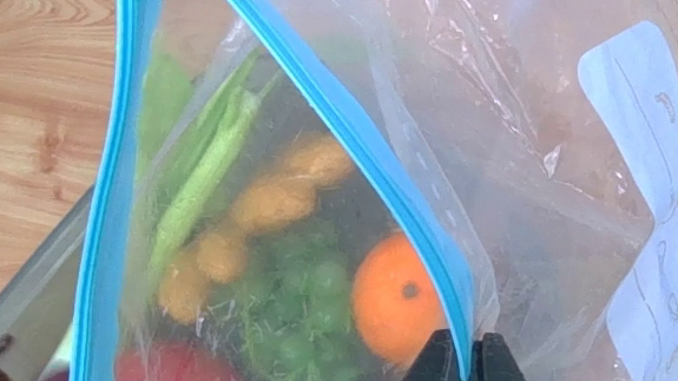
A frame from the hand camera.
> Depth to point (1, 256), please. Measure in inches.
Around 21.0 in.
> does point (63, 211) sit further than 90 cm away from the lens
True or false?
False.
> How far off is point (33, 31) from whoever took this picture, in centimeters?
Around 57.0 cm.
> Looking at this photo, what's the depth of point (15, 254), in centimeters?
Around 53.1 cm.
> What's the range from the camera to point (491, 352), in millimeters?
Around 127 mm.
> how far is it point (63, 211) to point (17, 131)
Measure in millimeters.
Around 69 mm.
